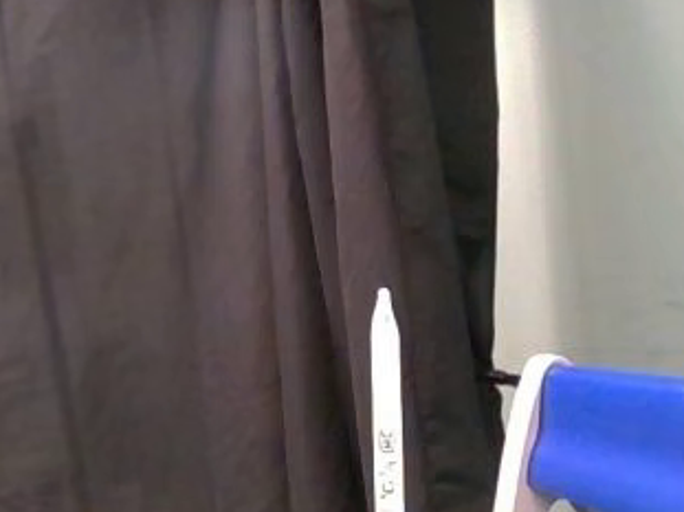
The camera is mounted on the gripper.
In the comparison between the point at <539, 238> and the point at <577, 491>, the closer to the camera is the point at <577, 491>.
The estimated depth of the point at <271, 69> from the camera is 41.5in.
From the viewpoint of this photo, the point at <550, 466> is 18.4in away.
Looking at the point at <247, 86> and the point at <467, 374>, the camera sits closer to the point at <467, 374>.
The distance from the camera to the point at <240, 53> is 44.7in.
